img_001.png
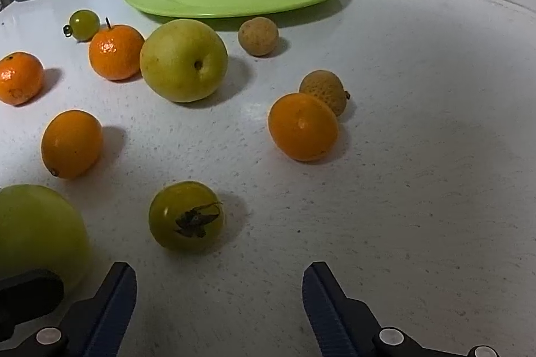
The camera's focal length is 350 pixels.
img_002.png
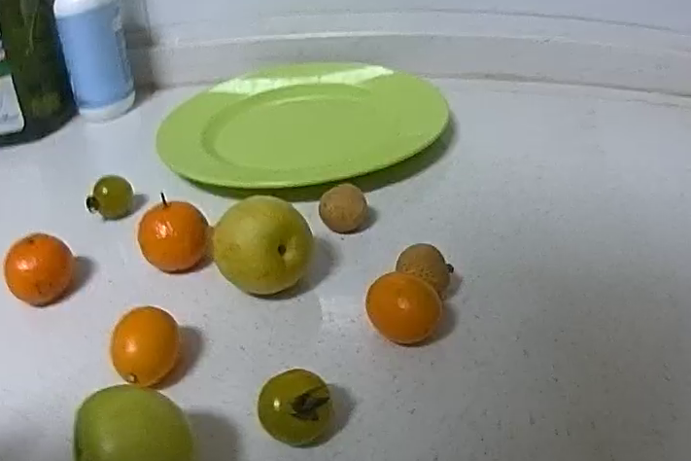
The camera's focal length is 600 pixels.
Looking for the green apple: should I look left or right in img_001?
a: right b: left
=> b: left
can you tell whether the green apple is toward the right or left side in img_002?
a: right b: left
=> b: left
